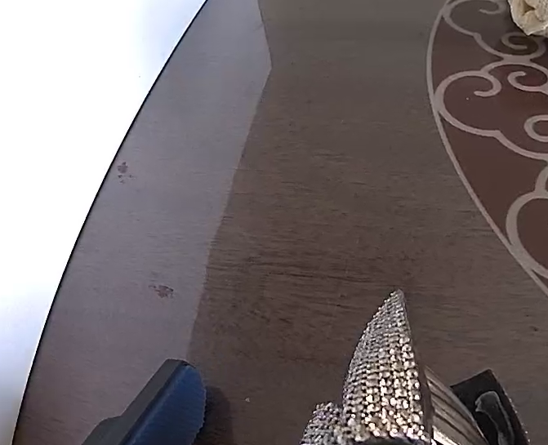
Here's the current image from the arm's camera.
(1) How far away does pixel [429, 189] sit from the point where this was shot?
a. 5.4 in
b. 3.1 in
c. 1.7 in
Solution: a
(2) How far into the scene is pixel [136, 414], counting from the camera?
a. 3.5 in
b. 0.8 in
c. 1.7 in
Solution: a
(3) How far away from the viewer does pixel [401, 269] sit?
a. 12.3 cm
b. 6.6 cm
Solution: a
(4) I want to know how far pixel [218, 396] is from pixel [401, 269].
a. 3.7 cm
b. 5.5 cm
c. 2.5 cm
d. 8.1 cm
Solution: b
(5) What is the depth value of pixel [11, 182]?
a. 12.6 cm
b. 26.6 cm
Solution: a
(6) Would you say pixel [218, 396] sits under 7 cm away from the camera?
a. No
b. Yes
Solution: a
